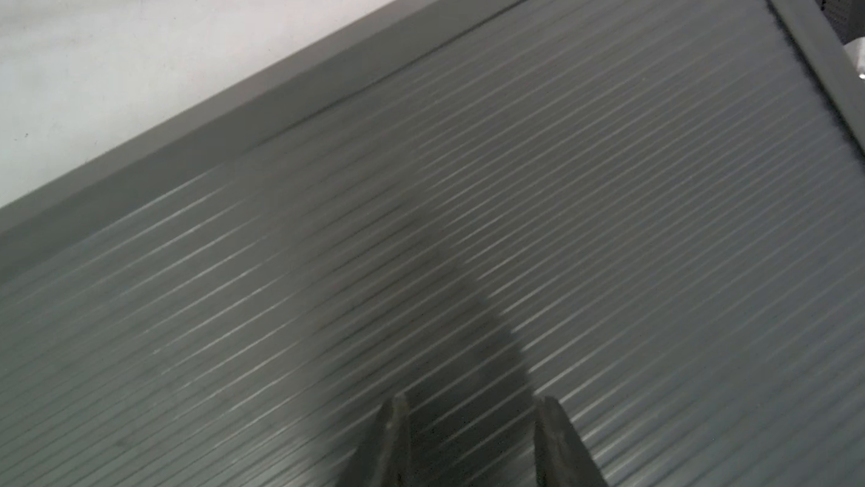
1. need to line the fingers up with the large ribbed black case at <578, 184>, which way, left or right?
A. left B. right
B
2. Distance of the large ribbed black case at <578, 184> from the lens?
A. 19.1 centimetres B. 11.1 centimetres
B
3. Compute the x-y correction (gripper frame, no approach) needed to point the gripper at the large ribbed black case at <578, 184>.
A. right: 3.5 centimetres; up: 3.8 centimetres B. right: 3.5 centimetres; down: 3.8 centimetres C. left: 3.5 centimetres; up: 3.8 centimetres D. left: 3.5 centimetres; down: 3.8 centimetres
A
